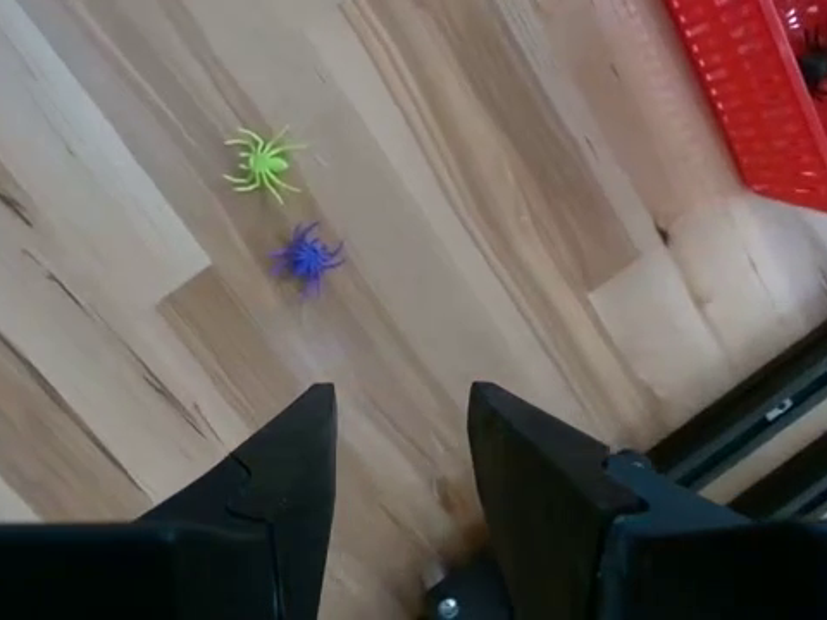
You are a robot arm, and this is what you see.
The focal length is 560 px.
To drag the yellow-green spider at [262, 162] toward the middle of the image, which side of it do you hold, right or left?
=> Right.
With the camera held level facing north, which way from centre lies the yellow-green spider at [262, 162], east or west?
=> West.
